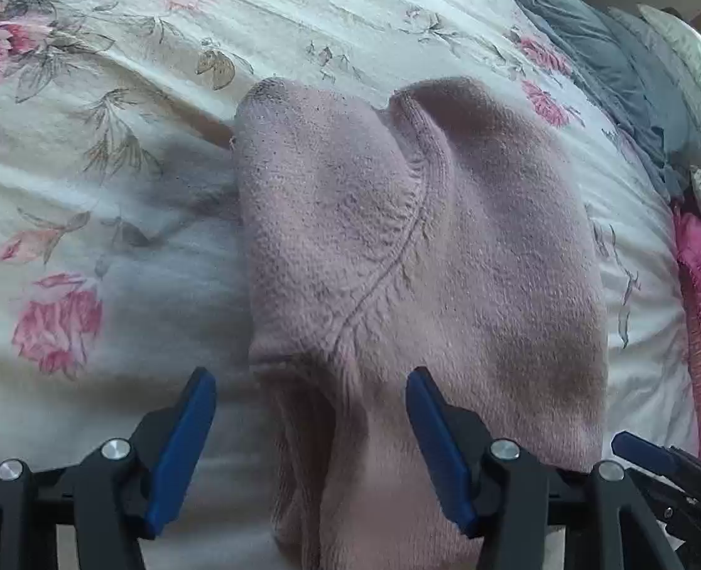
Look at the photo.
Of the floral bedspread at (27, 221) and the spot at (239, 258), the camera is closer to the floral bedspread at (27, 221).
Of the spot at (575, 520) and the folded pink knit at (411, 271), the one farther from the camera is the folded pink knit at (411, 271).
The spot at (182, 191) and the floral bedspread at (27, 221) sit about 8.1 cm from each other.
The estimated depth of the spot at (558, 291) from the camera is 19.1 cm.
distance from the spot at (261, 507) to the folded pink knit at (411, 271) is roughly 12.9 cm
